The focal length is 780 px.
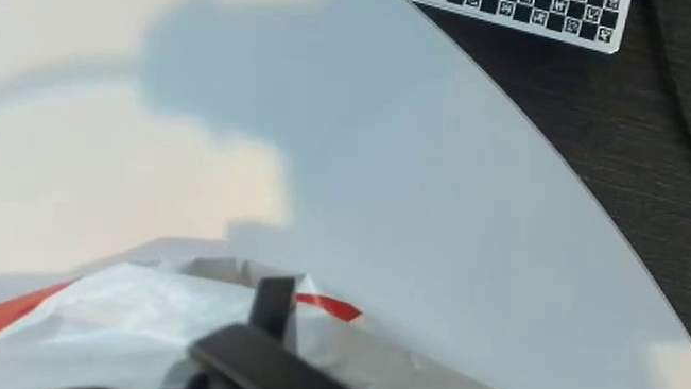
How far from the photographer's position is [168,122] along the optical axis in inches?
10.59

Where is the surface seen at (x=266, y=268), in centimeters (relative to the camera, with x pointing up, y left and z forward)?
(-2.6, 2.7, 27.2)

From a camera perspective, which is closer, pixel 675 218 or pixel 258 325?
pixel 258 325

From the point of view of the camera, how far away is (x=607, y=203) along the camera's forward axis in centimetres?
100.3

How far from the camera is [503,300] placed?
0.884 feet

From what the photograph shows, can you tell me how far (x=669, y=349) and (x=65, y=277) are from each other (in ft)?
0.69

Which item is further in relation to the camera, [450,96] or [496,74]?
[496,74]

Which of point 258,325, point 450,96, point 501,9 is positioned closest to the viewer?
point 258,325

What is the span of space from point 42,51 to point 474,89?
14.8 cm

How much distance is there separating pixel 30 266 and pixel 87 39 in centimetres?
8.1

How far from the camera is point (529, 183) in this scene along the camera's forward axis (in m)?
0.27

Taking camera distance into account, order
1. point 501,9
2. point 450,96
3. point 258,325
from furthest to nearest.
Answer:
point 501,9, point 450,96, point 258,325

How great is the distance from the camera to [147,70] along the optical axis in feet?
0.88

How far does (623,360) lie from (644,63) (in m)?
0.81

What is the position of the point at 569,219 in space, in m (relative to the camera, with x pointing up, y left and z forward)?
(-0.009, -0.077, 0.265)

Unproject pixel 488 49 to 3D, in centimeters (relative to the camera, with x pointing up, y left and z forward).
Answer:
(18.6, -18.4, 99.3)

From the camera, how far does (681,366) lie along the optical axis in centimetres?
26.8

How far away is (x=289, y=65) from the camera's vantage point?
0.872 ft

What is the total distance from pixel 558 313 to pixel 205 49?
0.15 meters

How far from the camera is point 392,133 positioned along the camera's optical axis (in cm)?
26.6

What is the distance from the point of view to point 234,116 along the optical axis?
0.879 ft

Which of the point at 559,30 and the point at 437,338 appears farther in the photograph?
the point at 559,30

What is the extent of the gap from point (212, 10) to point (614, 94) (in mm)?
829
